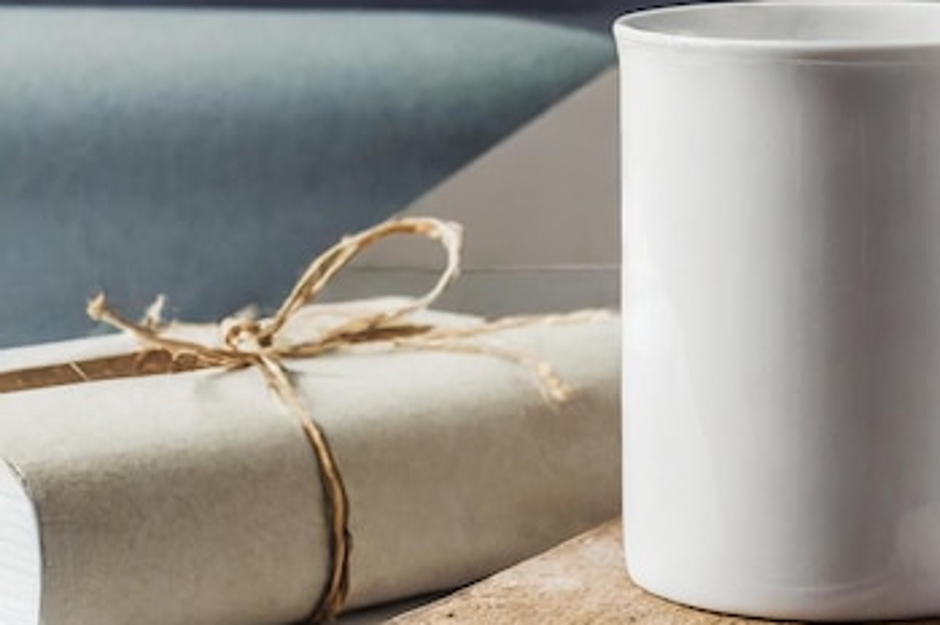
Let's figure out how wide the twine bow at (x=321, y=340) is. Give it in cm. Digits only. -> 7.6
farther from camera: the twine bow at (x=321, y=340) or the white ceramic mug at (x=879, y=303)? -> twine bow
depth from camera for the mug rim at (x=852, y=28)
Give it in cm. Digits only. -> 60.1
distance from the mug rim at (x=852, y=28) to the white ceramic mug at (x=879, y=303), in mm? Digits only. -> 76
